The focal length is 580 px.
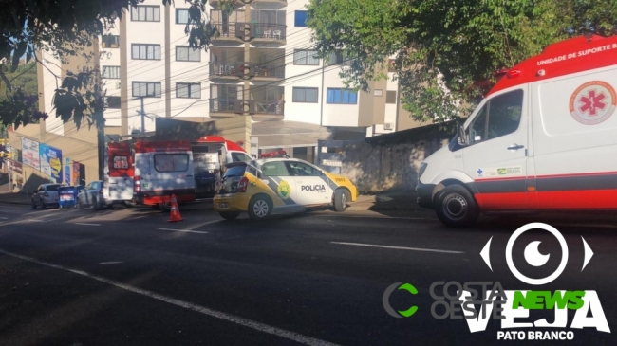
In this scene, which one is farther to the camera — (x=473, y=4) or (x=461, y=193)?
(x=473, y=4)

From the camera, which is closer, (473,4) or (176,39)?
(473,4)

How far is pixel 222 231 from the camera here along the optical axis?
1272 centimetres

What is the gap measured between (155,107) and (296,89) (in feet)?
36.0

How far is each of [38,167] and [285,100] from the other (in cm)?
2945

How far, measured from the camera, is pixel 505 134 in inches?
373

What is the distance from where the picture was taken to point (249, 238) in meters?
11.3

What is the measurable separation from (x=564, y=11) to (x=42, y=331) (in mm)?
14128

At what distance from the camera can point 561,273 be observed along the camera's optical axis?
6.53 m

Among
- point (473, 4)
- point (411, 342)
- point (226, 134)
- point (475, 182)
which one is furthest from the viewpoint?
point (226, 134)

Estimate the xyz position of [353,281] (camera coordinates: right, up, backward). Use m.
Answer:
(0.54, -1.31, -6.97)

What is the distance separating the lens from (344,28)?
17453mm

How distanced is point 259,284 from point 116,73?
131 feet

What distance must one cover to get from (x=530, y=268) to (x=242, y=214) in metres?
10.9

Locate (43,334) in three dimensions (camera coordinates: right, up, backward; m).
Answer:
(-2.66, -1.62, -5.78)

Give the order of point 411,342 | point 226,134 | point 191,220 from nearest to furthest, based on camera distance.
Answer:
1. point 411,342
2. point 191,220
3. point 226,134

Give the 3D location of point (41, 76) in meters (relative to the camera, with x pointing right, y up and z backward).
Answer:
(-20.59, 7.46, -44.50)

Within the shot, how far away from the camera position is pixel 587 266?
6793 millimetres

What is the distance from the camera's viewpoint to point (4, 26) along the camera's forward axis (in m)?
6.63

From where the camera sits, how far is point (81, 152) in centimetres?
4838

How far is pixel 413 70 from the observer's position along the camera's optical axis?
17.4m

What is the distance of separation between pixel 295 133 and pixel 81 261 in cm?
2779

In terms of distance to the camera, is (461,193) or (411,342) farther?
(461,193)
